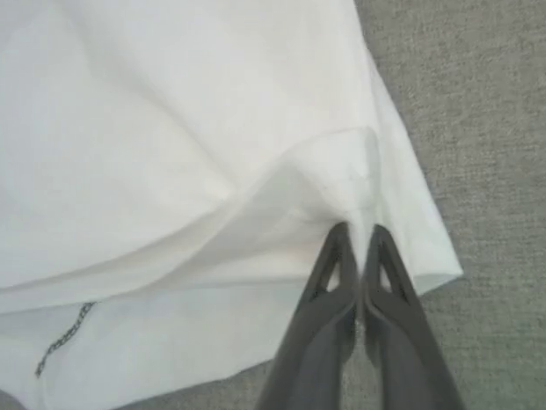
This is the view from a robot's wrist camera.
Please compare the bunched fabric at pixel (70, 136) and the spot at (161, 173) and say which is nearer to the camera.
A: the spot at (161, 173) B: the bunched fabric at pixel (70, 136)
A
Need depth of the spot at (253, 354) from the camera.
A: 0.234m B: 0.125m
B
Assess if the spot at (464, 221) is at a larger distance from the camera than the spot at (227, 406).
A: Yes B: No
B
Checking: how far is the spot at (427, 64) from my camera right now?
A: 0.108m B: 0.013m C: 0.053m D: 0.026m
A
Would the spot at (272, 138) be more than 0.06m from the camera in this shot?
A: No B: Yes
B
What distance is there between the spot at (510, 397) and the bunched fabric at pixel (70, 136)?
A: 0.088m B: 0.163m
B
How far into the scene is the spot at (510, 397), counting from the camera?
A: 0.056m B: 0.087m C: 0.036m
B
